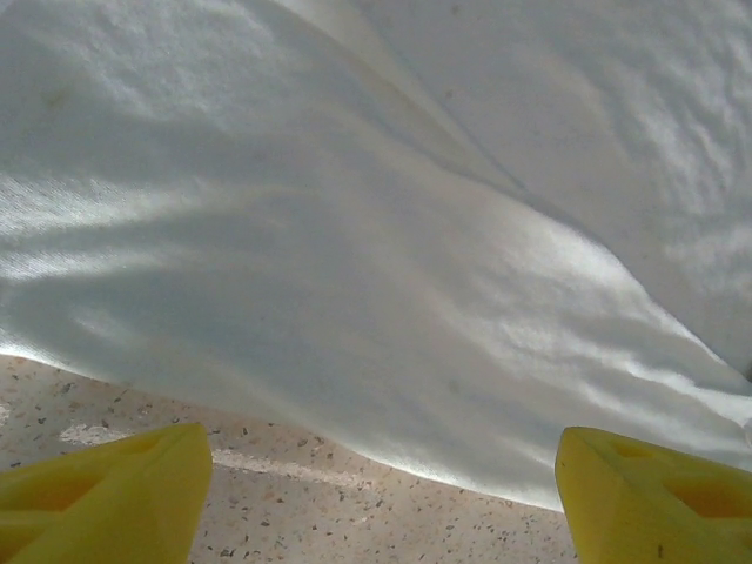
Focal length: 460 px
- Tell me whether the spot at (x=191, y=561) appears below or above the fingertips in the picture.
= Below
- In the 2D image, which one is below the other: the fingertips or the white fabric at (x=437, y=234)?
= The fingertips
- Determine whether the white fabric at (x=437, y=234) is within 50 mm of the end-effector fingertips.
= Nope
